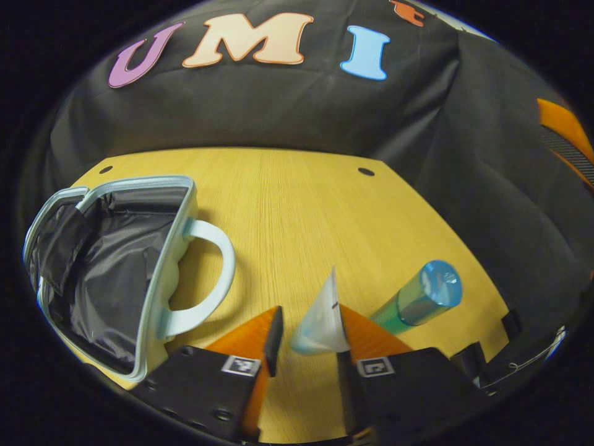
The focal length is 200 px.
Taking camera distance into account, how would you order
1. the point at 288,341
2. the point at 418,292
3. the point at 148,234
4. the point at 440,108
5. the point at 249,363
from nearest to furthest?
the point at 249,363
the point at 418,292
the point at 288,341
the point at 148,234
the point at 440,108

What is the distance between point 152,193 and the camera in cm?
24.8

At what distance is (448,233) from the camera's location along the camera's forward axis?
0.369 metres

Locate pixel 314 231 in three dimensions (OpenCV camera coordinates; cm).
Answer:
(2.7, 1.6, 31.2)

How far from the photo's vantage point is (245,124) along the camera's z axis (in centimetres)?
51.6

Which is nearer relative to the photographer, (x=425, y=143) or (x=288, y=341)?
(x=288, y=341)

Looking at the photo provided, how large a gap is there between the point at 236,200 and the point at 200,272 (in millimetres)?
176

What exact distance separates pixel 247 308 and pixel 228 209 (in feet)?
0.646

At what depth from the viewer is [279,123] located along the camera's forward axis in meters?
0.531

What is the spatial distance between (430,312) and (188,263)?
0.262 meters

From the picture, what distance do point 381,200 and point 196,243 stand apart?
39.0 centimetres

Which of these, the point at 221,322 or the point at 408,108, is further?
the point at 408,108

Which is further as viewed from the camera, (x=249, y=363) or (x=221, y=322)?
(x=221, y=322)

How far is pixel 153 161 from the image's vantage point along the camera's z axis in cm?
44.9

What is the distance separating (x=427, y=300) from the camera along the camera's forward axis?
0.092 m

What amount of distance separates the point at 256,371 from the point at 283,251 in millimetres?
215

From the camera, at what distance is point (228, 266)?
0.173 meters

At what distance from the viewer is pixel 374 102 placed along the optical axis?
0.495m

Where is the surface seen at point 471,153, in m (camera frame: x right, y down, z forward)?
(0.615, -0.293, 0.456)

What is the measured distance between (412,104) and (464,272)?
0.645 m

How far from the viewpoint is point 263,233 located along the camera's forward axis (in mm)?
295

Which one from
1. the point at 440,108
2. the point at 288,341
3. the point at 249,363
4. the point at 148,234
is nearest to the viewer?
the point at 249,363

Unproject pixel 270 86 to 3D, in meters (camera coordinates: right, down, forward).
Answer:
(-0.085, -0.439, 0.433)
